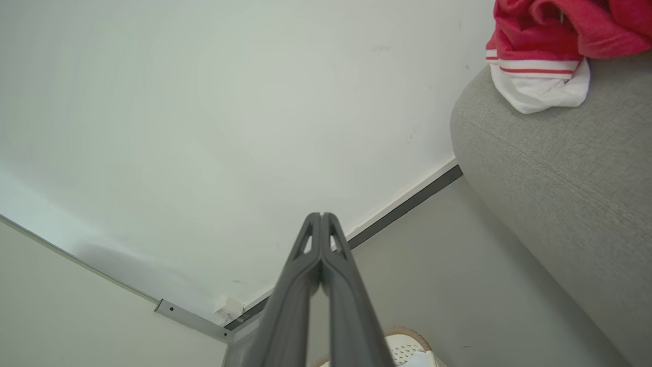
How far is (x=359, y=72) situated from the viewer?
0.626 m

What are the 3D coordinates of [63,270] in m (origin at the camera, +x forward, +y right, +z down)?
(0.694, -0.787, 0.258)

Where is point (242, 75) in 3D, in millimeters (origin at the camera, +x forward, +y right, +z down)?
(624, -203, -258)

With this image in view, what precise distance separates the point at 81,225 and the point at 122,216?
0.179 metres

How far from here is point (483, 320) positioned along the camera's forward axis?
470 mm

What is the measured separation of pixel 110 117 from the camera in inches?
25.97

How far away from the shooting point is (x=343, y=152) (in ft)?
2.380

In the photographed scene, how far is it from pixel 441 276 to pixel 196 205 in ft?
2.447

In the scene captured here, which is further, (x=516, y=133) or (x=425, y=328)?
(x=425, y=328)

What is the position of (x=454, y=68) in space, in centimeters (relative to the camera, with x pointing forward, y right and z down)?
(62.4, 30.5, -27.5)

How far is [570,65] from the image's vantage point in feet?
0.768

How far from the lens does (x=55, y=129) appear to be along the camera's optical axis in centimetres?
66.6

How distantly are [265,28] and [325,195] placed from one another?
0.459 m

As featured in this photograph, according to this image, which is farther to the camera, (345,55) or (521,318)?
(345,55)

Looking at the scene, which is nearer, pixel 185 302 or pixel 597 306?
pixel 597 306

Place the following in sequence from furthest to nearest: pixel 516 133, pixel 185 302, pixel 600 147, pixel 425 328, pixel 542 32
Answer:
pixel 185 302
pixel 425 328
pixel 516 133
pixel 542 32
pixel 600 147

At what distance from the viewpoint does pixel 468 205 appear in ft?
2.238

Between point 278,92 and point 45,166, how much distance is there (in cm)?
75.0

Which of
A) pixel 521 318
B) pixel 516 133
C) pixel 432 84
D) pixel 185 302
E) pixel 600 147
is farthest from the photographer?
pixel 185 302

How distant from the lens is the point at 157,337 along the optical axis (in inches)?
30.27

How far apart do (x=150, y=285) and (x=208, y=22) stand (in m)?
1.007

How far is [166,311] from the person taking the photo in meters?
0.826

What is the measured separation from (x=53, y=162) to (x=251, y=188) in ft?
1.941
